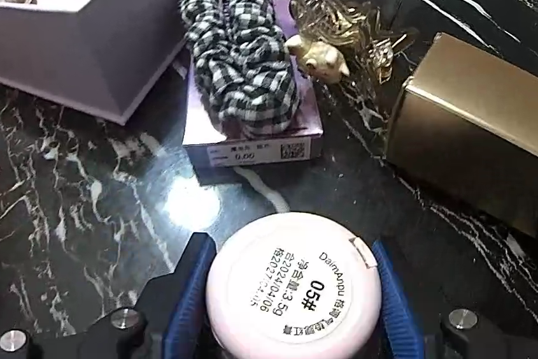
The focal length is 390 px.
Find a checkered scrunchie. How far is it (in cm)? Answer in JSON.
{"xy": [237, 48], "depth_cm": 13.2}
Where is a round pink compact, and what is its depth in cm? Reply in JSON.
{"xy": [294, 303], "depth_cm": 9.6}
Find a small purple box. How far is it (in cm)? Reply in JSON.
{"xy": [256, 148], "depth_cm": 14.0}
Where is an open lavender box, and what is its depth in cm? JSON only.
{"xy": [99, 43], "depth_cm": 13.1}
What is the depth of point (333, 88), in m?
0.174
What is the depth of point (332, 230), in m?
0.109
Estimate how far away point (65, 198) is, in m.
0.138
